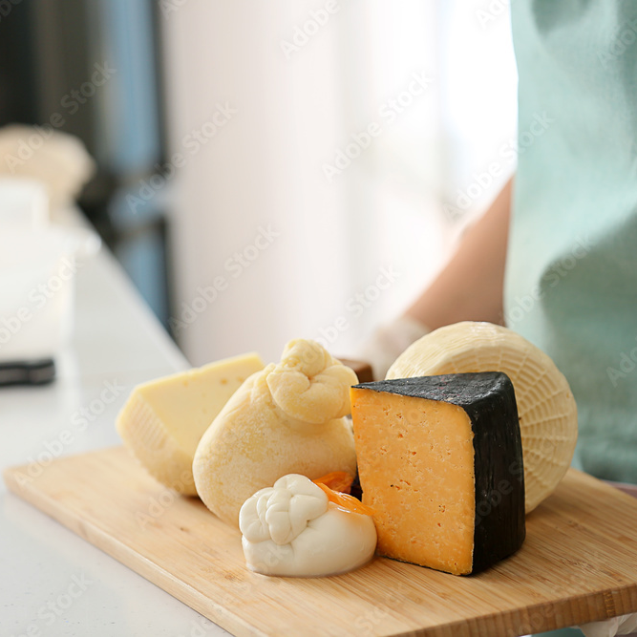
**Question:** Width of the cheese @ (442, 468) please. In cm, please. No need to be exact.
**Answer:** 10 cm

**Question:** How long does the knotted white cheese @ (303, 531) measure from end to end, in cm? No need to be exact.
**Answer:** 9 cm

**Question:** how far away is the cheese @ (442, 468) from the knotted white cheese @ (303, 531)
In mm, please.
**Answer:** 94 mm

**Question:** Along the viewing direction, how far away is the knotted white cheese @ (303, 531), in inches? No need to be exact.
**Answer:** 34 in

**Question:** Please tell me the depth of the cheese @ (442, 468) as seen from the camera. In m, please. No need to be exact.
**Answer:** 0.86 m

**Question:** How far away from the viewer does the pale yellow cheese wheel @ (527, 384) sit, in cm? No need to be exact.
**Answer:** 94 cm

